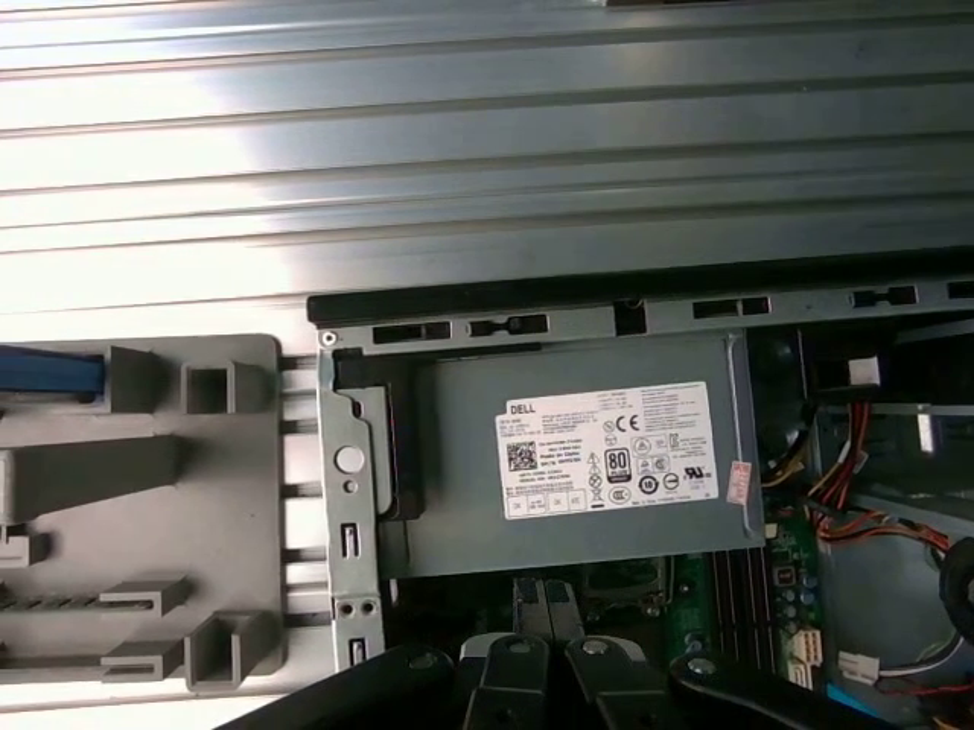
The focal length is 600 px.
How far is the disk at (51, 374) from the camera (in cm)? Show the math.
Real span ≈ 2.1 cm
Opposite edges: (50, 394), (54, 351)
Span in the image = √((54 - 50)² + (394 - 351)²) = 43 px
Distance from the camera = focal length · real span / span in the image = 600 · 2.1 / 43 = 29.3 cm
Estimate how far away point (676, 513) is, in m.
0.216
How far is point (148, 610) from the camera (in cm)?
33.8
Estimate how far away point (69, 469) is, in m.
0.264
